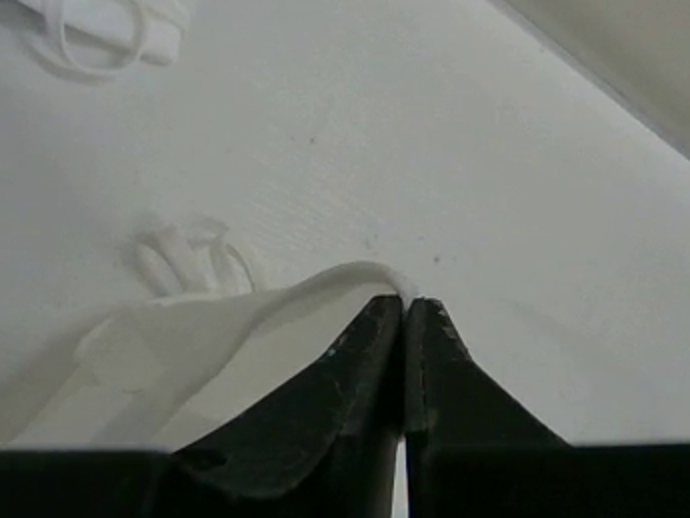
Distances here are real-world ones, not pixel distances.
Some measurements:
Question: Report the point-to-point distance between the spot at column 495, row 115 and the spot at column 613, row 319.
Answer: Approximately 5.9 inches

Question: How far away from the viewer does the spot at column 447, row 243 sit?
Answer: Approximately 16.8 inches

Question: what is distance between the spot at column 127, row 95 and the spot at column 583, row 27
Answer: Approximately 13.4 inches

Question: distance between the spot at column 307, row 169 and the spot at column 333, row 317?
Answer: Approximately 3.1 inches

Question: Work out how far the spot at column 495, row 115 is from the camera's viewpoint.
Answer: Approximately 18.8 inches

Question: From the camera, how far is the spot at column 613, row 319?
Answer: Approximately 19.1 inches

